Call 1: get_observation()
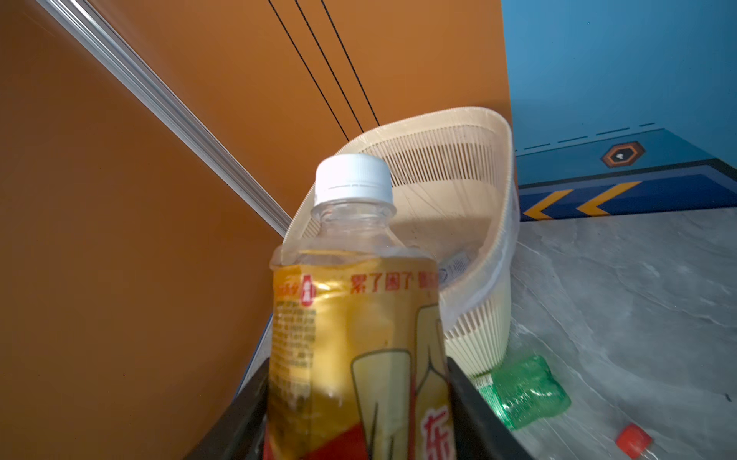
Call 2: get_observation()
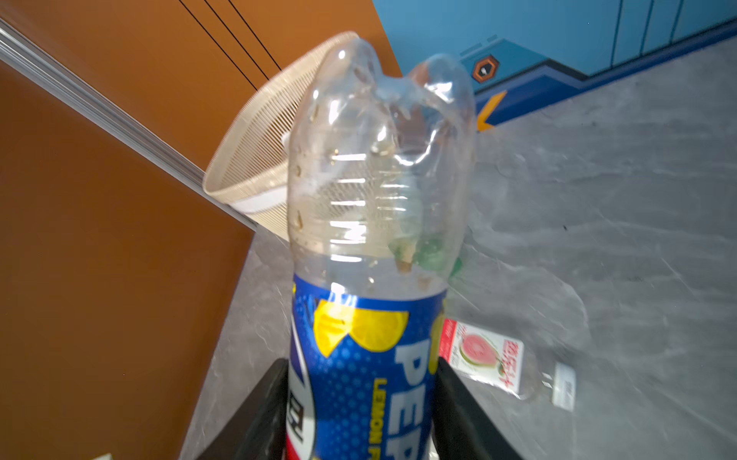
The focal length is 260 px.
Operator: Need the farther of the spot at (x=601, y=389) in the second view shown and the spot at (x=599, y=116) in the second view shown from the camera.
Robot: the spot at (x=599, y=116) in the second view shown
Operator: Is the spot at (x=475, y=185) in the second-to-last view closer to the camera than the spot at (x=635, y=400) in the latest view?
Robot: no
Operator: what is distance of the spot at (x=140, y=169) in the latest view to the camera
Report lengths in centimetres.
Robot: about 63.9 centimetres
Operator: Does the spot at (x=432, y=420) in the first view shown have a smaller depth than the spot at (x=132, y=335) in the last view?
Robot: yes
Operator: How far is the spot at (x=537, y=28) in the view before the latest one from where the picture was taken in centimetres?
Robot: about 30.6 centimetres
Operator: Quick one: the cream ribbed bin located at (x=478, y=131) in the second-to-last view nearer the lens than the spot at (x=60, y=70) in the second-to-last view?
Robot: yes
